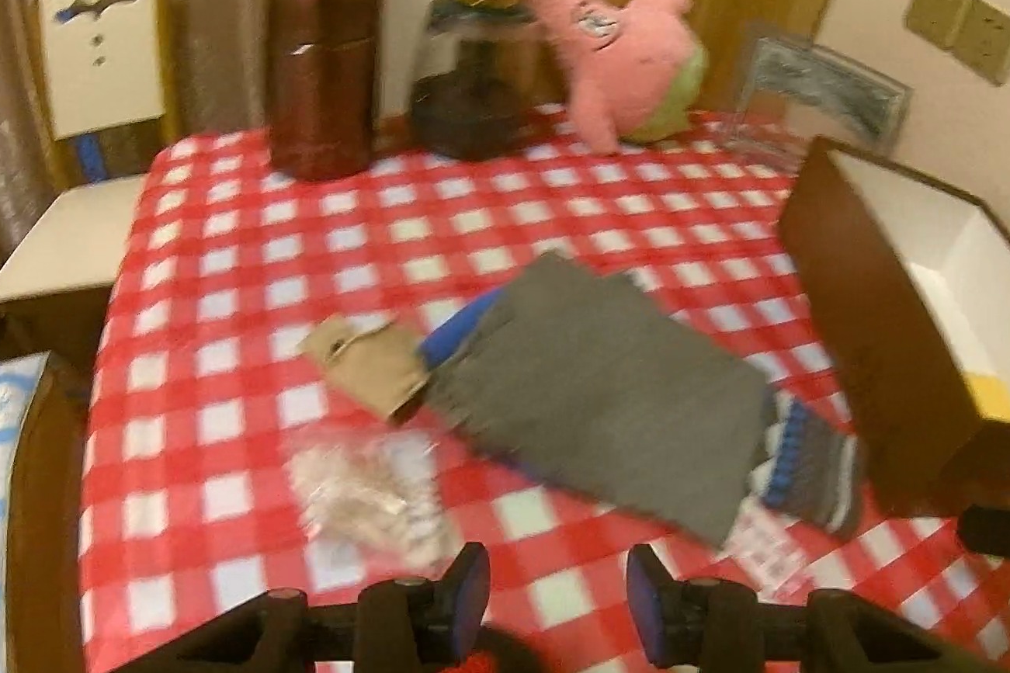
Prompt: need width of the grey cloth at column 571, row 379
a) 7 in
b) 5 in
Response: a)

Prompt: Which is farther away in this picture, the grey cloth at column 571, row 379 or the brown canister?
a) the grey cloth
b) the brown canister
Response: b)

